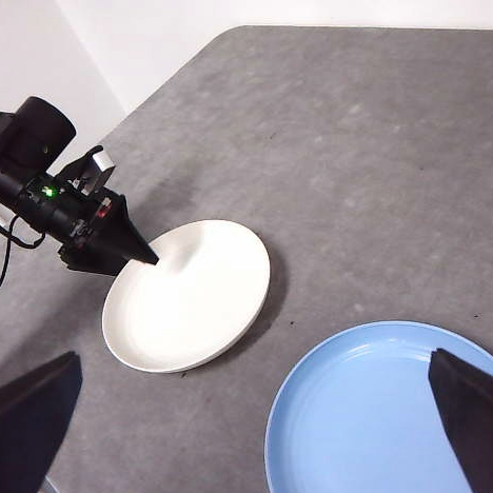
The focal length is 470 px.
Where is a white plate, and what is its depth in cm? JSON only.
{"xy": [175, 313], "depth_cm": 53.4}
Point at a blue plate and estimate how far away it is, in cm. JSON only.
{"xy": [355, 436], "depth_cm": 38.1}
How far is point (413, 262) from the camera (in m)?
0.47
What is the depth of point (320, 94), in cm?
70.8
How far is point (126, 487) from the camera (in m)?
0.43
